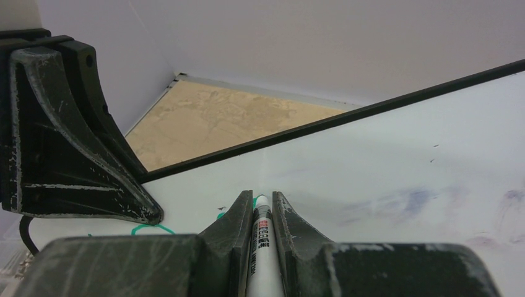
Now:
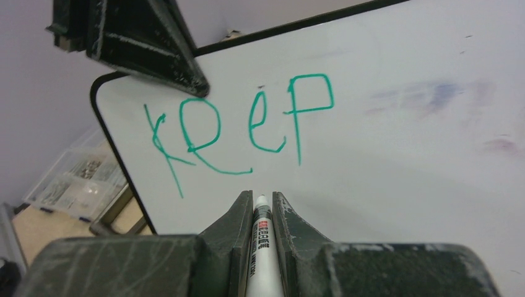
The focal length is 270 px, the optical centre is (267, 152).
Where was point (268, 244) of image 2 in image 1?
moved
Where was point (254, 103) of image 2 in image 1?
hidden
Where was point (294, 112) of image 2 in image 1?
hidden
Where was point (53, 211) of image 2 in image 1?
out of view
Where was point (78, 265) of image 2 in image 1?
on the gripper
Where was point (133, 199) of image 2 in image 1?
hidden
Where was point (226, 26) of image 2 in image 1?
[172, 69]
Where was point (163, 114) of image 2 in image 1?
hidden
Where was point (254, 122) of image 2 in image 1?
hidden
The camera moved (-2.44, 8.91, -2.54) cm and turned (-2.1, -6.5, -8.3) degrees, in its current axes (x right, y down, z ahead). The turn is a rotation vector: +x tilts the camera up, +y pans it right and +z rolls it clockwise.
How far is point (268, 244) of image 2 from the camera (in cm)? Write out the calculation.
Same point in image 1: it moved, so can't triangulate
Depth ≈ 9.4 cm
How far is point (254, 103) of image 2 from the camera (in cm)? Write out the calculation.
Same point in image 1: hidden, so can't triangulate
Depth ≈ 22.5 cm
